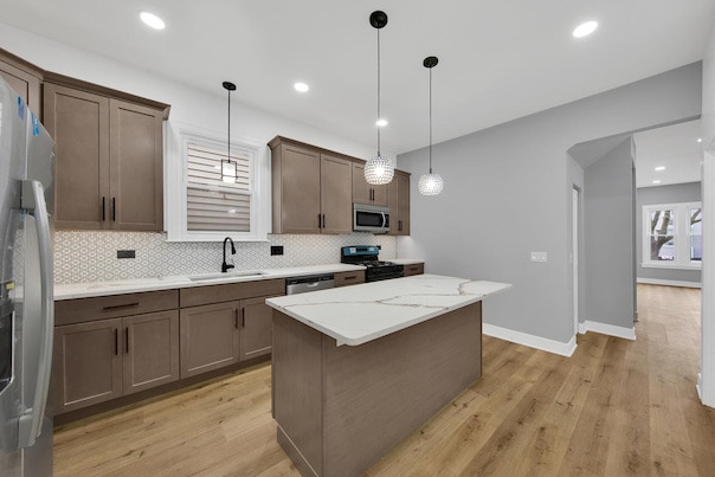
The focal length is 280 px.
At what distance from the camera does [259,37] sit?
85.4 inches

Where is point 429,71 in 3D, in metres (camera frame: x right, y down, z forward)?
(0.67, -1.55, 2.56)

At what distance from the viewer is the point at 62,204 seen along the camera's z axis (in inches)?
82.9

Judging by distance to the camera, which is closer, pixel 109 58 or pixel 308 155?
pixel 109 58

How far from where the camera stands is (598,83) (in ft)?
8.74

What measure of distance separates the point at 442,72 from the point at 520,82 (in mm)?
817

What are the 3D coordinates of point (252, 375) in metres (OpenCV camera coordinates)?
(-0.99, 1.31, 2.68)

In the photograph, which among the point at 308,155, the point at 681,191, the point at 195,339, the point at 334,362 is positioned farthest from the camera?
the point at 681,191

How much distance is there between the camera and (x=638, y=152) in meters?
4.72

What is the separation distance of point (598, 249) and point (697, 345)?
4.81 feet

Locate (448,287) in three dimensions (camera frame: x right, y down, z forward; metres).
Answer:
(0.74, 0.39, 2.25)

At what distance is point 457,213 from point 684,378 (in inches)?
109

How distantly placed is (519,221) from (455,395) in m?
2.26

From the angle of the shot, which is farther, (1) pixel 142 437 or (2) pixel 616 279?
(2) pixel 616 279

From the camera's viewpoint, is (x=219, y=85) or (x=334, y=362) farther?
(x=219, y=85)

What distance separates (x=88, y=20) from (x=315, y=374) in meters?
2.92

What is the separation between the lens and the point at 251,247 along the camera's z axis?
3.36 m

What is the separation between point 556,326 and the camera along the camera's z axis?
3144 millimetres

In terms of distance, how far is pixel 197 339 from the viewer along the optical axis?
244 centimetres

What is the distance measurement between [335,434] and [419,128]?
143 inches

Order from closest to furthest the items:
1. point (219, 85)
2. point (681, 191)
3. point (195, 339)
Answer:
point (195, 339) → point (219, 85) → point (681, 191)

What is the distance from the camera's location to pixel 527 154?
3379 millimetres

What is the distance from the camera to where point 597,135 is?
2.85 metres
